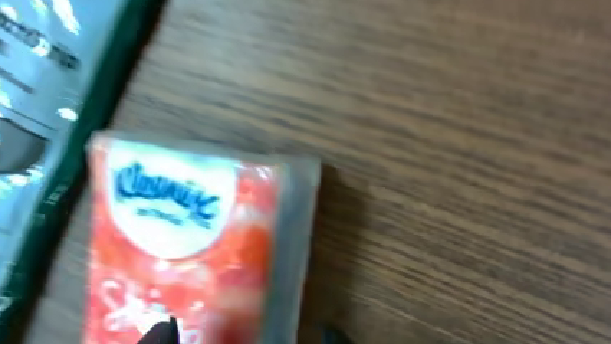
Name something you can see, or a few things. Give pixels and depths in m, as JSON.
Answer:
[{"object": "pack", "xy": [187, 246], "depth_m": 0.105}]

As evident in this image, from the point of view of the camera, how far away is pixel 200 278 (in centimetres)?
10.5

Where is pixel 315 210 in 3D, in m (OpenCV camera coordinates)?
(0.002, 0.010, 0.121)

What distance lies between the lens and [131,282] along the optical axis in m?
0.110

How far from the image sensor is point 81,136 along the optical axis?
135mm

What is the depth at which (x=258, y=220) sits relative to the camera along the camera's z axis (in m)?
0.101

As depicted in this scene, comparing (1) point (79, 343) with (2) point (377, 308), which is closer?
(2) point (377, 308)

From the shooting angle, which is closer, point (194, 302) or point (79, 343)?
point (194, 302)

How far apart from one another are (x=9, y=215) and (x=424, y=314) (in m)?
0.127

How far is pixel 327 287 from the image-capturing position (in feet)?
0.406

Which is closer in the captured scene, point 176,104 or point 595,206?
point 595,206

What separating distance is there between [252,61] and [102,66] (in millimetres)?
45

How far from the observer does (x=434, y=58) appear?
112 mm

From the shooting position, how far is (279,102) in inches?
4.85

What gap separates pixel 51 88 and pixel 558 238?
13.8 centimetres

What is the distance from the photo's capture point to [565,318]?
0.359ft

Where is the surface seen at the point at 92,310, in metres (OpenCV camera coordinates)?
(-0.056, 0.036, 0.115)

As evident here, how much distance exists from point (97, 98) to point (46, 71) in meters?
0.017
